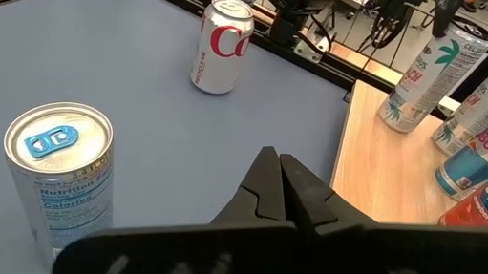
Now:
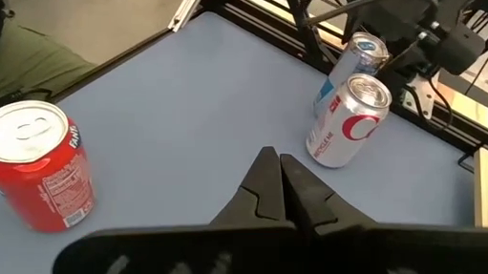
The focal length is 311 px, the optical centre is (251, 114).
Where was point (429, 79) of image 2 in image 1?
[322, 35]
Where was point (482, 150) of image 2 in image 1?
[358, 82]
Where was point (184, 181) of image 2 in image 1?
[52, 98]
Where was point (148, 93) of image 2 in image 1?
[28, 29]
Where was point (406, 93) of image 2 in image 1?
[298, 41]
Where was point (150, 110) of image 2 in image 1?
[27, 42]
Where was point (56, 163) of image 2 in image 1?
out of view
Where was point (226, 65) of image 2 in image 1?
[121, 15]
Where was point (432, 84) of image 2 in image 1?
[324, 38]
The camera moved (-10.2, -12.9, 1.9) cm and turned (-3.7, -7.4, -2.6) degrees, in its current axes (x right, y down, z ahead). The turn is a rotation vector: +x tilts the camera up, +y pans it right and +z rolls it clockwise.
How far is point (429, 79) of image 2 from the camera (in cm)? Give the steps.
Match in image 1: (322, 35)
Lens distortion: small
Corrected for the turn = (322, 35) rotated by (3.7, 7.4, 2.6) degrees = (372, 14)
Parallax in y = 14 - 79 = -65 px
Pixels from centre = 14 - 114 = -100 px
Depth = (focal length · move down - pixels from centre · move ahead) / parallax = (311 · (-12.9) - (-100) · 1.9) / (-65) = (-4011.9 - (-190)) / (-65) = -3821.9 / (-65) = 58.8 cm
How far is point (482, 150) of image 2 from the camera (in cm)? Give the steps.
Match in image 1: (358, 82)
Lens distortion: small
Corrected for the turn = (358, 82) rotated by (3.7, 7.4, 2.6) degrees = (408, 65)
Parallax in y = 65 - 150 = -85 px
Pixels from centre = 65 - 114 = -49 px
Depth = (focal length · move down - pixels from centre · move ahead) / parallax = (311 · (-12.9) - (-49) · 1.9) / (-85) = (-4011.9 - (-93.1)) / (-85) = -3918.8 / (-85) = 46.1 cm
